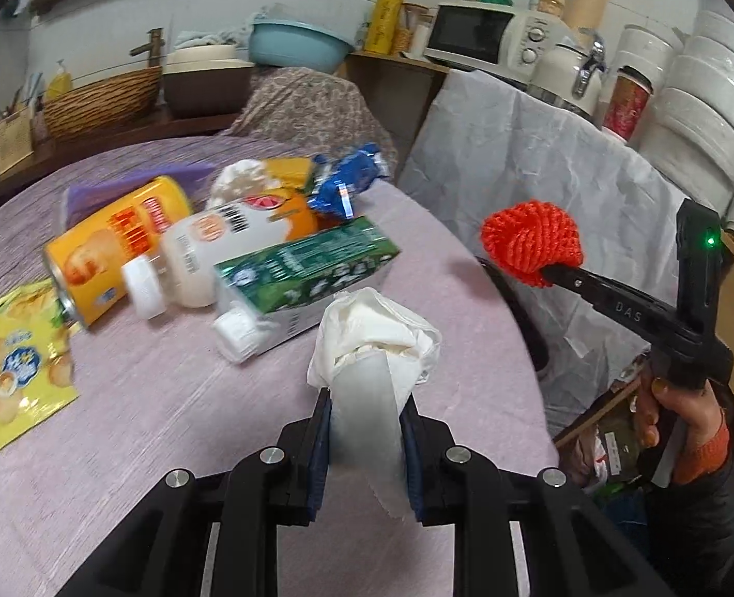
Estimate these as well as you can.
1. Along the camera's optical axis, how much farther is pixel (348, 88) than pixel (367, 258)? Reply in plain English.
Behind pixel (367, 258), at a greater camera distance, sits pixel (348, 88), by 55.9 cm.
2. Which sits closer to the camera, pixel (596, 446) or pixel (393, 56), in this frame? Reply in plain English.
Between pixel (596, 446) and pixel (393, 56), the one that comes first in depth is pixel (596, 446).
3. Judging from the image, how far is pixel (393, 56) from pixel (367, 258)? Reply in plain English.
The real-world distance between pixel (393, 56) and pixel (367, 258) is approximately 100.1 cm.
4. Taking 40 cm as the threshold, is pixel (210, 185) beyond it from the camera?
nope
